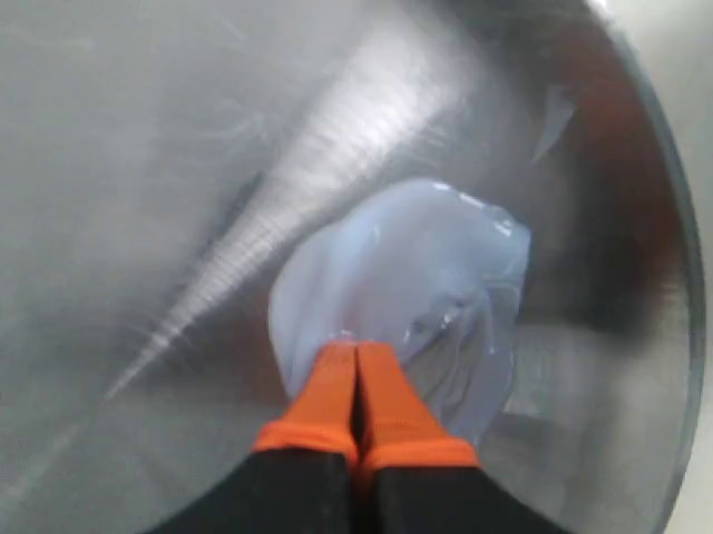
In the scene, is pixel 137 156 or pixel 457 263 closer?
pixel 137 156

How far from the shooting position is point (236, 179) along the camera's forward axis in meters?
0.10

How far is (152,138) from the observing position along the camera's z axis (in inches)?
3.95

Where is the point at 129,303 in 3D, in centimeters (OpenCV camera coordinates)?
(-4.3, 1.2, 10.7)

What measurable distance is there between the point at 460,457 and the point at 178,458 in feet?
0.22

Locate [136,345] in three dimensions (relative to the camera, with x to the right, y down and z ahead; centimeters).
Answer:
(-4.3, 2.0, 10.9)

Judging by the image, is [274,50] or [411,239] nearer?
[274,50]

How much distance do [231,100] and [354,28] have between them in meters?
0.03

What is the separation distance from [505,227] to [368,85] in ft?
0.16

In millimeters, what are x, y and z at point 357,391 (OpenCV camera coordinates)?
(1, 27, 100)

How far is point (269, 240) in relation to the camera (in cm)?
10.9

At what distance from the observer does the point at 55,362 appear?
4.23 inches

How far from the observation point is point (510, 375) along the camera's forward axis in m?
0.13

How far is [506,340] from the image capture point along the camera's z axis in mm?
129

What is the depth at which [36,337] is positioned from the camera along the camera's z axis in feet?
0.35

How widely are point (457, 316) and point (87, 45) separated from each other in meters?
0.09

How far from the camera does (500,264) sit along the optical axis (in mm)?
127

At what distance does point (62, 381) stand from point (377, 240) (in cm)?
6.9

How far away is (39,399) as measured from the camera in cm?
10.9

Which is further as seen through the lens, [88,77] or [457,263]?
[457,263]

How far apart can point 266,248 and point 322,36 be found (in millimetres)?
42
